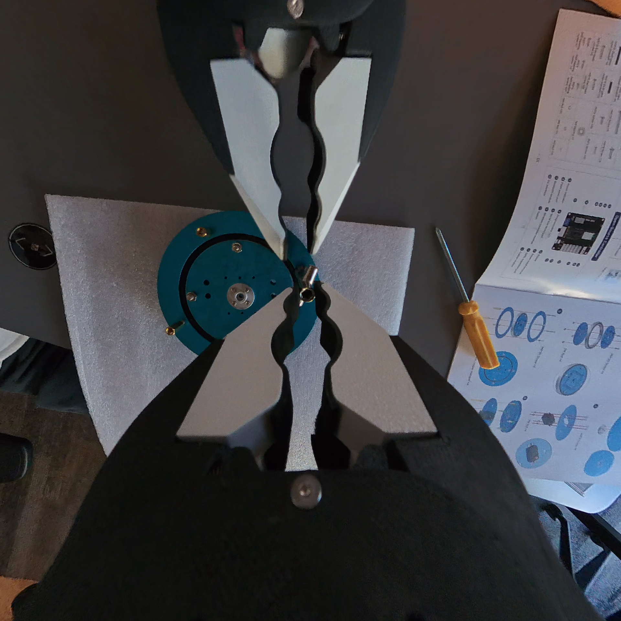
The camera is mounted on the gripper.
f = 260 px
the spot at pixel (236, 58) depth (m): 0.10
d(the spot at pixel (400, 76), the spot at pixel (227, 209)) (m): 0.16
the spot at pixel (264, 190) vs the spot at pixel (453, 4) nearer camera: spot at pixel (264, 190)
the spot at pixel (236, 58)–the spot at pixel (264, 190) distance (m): 0.05
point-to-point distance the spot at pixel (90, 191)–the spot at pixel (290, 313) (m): 0.20
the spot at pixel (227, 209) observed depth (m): 0.21
